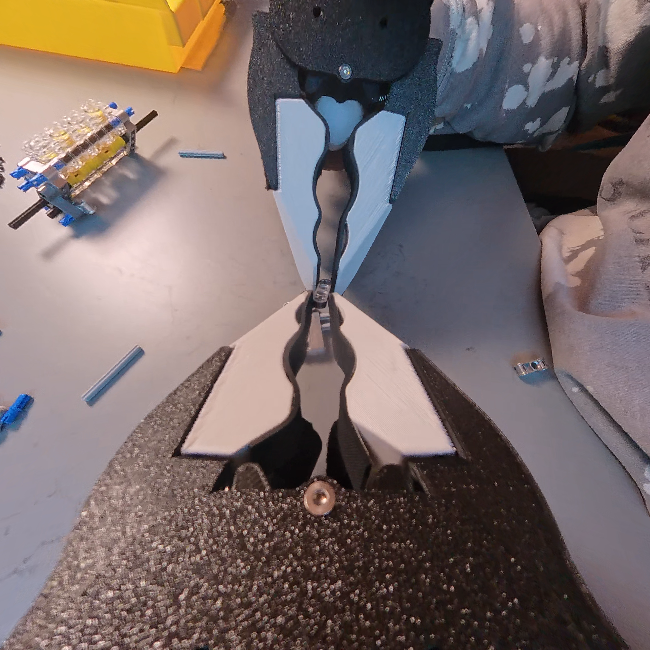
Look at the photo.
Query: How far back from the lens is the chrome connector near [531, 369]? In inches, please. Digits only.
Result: 7.4
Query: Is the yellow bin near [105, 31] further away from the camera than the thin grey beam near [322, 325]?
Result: Yes.
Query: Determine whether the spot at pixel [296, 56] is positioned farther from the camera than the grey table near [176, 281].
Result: No.
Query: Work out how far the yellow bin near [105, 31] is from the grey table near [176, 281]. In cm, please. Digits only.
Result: 28.6
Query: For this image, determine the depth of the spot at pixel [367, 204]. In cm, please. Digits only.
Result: 14.8
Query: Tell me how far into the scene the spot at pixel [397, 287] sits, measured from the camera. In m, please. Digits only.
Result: 0.214
